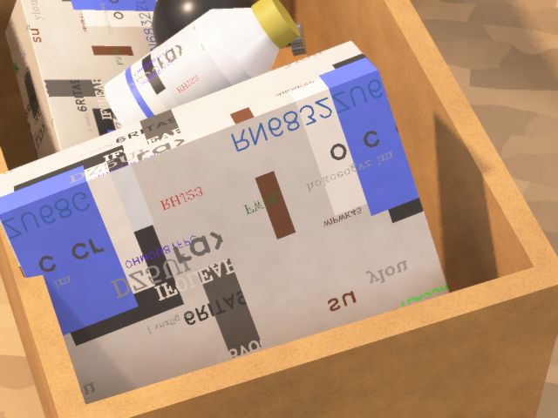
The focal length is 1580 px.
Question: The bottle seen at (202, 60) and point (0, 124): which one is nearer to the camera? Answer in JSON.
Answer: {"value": "bottle seen at (202, 60)"}

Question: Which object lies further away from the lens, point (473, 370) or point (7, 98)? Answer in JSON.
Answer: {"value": "point (7, 98)"}

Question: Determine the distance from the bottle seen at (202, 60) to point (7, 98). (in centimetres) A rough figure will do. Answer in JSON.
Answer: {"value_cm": 24}

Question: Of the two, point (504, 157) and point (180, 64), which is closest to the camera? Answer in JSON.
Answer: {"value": "point (180, 64)"}

